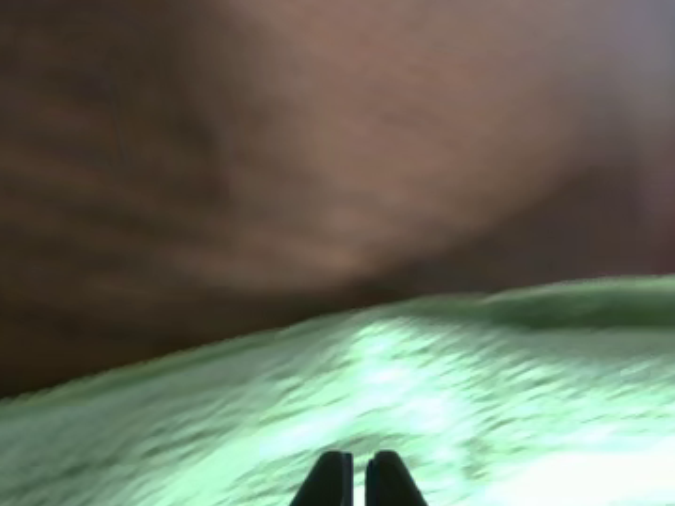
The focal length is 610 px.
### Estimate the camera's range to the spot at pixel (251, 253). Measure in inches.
6.1 in

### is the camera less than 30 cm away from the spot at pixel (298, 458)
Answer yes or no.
yes

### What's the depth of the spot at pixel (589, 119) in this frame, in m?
0.266 m

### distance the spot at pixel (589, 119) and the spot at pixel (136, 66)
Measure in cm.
20.3 cm

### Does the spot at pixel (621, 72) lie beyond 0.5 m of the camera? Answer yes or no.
no

